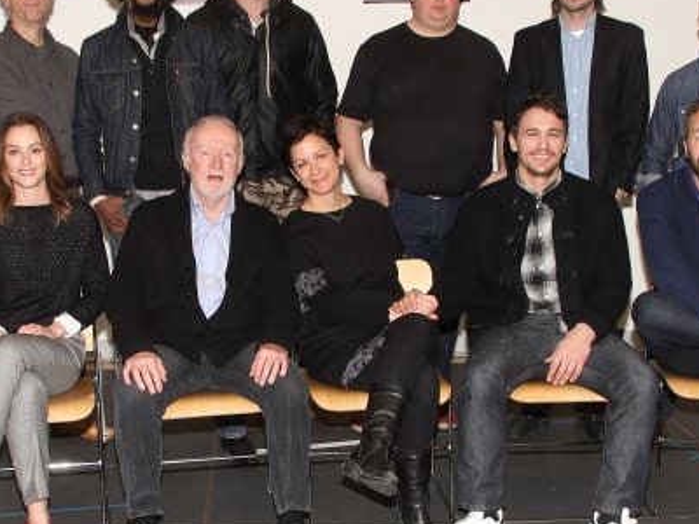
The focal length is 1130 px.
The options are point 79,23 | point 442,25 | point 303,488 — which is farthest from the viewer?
point 79,23

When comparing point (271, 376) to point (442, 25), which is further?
point (442, 25)

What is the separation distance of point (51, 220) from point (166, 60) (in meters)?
0.89

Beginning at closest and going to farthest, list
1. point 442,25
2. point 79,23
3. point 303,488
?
point 303,488 → point 442,25 → point 79,23

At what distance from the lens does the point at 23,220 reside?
3985 mm

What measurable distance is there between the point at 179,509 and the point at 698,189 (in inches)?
87.2

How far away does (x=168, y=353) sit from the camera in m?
3.83

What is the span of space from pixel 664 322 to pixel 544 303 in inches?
16.7

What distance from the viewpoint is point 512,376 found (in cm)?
383

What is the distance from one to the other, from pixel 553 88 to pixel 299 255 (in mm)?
1369

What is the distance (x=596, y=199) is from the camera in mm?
4051

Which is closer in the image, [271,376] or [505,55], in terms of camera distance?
[271,376]

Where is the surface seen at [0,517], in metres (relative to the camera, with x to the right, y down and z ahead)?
(-1.26, 0.92, 4.09)

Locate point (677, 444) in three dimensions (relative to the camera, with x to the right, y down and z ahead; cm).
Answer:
(125, 70, 432)

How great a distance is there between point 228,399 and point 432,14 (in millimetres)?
1840

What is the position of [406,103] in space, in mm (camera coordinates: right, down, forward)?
(230, -640, 4583)

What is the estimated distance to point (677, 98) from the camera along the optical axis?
4533mm

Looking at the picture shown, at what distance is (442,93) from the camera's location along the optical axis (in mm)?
4582

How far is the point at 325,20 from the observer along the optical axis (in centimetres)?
610

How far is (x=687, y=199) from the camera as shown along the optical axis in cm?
406

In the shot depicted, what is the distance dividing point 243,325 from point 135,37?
1359 mm

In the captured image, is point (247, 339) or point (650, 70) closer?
point (247, 339)

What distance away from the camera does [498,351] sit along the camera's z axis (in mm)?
3849
